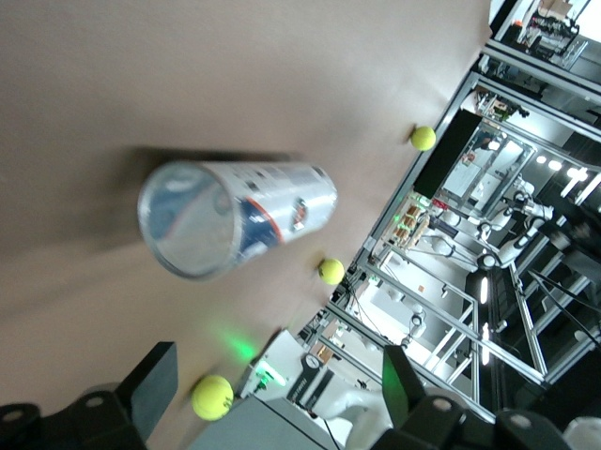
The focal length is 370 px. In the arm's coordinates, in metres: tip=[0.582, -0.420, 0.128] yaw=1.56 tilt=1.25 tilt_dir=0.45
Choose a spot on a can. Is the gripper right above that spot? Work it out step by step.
Can: at (209, 216)
Going straight down, the gripper lands at: (84, 213)
Error right in the picture ~ 0.046 m
Error up in the picture ~ -0.025 m
Picture right, in the arm's axes = (cos(yaw), sin(yaw)) = (cos(1.56), sin(1.56)) = (0.011, 1.000)
Picture up, in the arm's axes = (-sin(yaw), cos(yaw)) = (-1.000, 0.011)
Move = error right * picture right + error up * picture up = 0.046 * (0.011, 1.000) + (-0.025) * (-1.000, 0.011) = (0.026, 0.046) m
New position = tip + move = (0.582, -0.420) + (0.026, 0.046) = (0.608, -0.374) m
Length of the move = sqrt(0.026**2 + 0.046**2) = 0.053 m
Lined up (within 0.02 m)? 0.053 >= 0.02, so no
